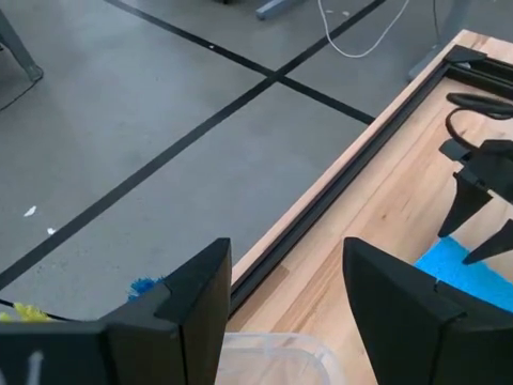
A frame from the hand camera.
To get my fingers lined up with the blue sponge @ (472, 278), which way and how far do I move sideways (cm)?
23 cm to the right.
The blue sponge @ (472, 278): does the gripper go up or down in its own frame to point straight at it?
Move down.
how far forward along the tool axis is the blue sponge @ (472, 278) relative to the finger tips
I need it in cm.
Around 24 cm to go.
